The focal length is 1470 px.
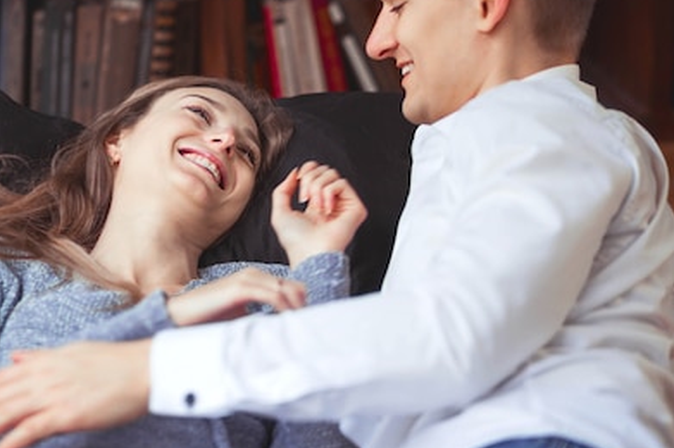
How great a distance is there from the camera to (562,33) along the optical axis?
1576mm

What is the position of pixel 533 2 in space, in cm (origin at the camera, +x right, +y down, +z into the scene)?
(21, -23, 156)

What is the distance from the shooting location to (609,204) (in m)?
1.33

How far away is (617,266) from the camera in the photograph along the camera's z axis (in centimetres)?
140

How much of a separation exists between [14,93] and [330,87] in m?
0.64

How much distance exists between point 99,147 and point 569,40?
67cm

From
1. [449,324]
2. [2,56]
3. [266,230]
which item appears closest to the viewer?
[449,324]

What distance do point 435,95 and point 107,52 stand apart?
1450 mm

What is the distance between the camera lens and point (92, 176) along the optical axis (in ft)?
6.27

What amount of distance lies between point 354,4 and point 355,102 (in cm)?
93

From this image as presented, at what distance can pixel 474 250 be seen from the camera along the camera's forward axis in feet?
4.14

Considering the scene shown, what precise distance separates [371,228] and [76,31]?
3.91 feet

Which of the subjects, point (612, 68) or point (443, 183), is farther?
point (612, 68)

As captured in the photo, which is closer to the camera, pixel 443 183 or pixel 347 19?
pixel 443 183

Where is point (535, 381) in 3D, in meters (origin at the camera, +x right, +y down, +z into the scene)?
(0.18, 0.14, 1.32)

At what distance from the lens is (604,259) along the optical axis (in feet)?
4.61

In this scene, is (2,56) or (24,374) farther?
(2,56)

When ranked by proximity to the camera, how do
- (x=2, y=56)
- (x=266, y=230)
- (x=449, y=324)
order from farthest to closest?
(x=2, y=56), (x=266, y=230), (x=449, y=324)

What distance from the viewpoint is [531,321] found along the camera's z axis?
1279 millimetres

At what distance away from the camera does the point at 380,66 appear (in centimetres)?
306

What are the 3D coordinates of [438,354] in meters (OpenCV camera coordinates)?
(0.08, 0.11, 1.23)

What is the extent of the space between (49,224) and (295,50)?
4.10 feet

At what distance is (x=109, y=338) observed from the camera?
1368 millimetres
